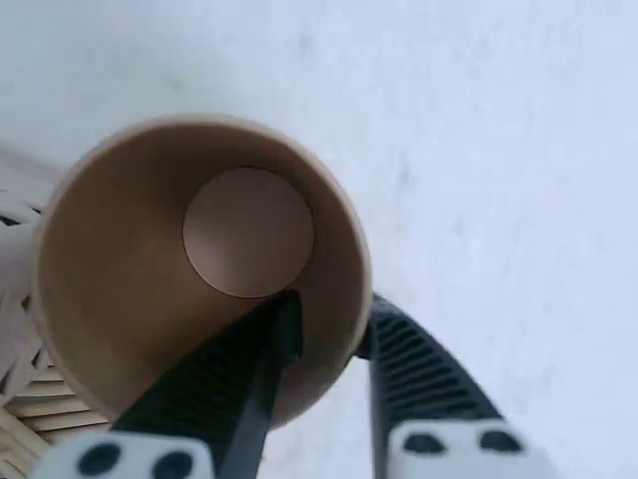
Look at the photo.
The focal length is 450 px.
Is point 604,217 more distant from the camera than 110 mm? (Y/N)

Y

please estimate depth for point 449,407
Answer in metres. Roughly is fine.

0.09 m

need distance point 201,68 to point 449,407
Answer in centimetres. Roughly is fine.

15 cm

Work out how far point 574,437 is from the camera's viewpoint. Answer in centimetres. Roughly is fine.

20 cm

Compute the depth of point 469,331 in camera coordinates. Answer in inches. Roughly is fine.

8 in

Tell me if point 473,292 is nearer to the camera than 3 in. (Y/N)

N

